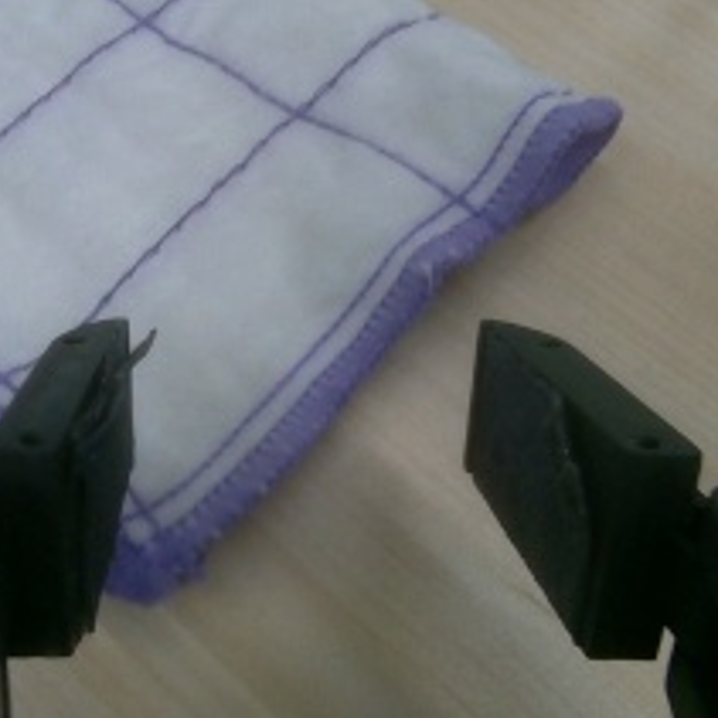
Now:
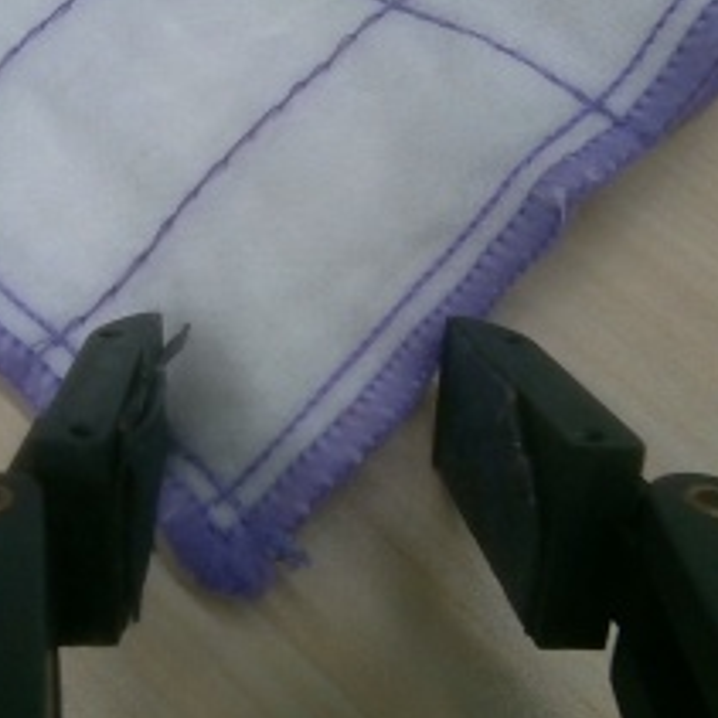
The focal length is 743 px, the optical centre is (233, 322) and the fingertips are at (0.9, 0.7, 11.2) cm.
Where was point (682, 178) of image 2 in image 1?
[539, 254]
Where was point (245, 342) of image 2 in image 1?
[172, 391]
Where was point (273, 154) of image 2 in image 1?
[197, 241]
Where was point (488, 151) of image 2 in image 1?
[372, 235]
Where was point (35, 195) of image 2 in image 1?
out of view
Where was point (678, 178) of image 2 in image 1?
[536, 254]
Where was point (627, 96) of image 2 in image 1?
[483, 193]
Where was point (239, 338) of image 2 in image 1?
[168, 388]
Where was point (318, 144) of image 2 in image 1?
[234, 233]
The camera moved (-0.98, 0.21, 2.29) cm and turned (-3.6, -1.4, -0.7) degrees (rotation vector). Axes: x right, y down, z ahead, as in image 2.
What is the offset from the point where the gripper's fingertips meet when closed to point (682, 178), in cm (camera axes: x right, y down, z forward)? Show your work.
Same point in image 1: (539, 254)
Lens distortion: small
Corrected for the turn = (539, 254) rotated by (3.6, 1.4, 0.7) degrees = (564, 210)
Disparity in x = 564 - 682 = -118 px
Pixels from centre = 564 - 233 = 331 px
Depth = (focal length × move right - pixels from centre × move ahead) / disparity = (743 × (-0.98) - 331 × 2.29) / (-118) = (-728.14 - 757.99) / (-118) = -1486.13 / (-118) = 12.6 cm
Right of the camera = (x - centre x) × depth / focal length = (682 - 233) × 12.6 / 743 = 7.6 cm
Down from the camera = (y - centre y) × depth / focal length = (178 - 322) × 12.6 / 743 = -2.4 cm
Offset = (right, down, depth) - fingertips = (7.6, -2.4, 12.6) - (0.9, 0.7, 11.2) = (6.7, -3.1, 1.4) cm
Between the fingers? no
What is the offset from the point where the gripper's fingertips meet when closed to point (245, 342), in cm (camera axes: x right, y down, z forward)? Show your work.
Same point in image 1: (172, 391)
Lens distortion: small
Corrected for the turn = (172, 391) rotated by (3.6, 1.4, 0.7) degrees = (190, 343)
Disparity in x = 190 - 245 = -55 px
Pixels from centre = 190 - 233 = -43 px
Depth = (focal length × move right - pixels from centre × move ahead) / disparity = (743 × (-0.98) - (-43) × 2.29) / (-55) = (-728.14 - (-98.47)) / (-55) = -629.67 / (-55) = 11.4 cm
Right of the camera = (x - centre x) × depth / focal length = (245 - 233) × 11.4 / 743 = 0.2 cm
Down from the camera = (y - centre y) × depth / focal length = (342 - 322) × 11.4 / 743 = 0.3 cm
Offset = (right, down, depth) - fingertips = (0.2, 0.3, 11.4) - (0.9, 0.7, 11.2) = (-0.7, -0.4, 0.2) cm
Between the fingers? yes
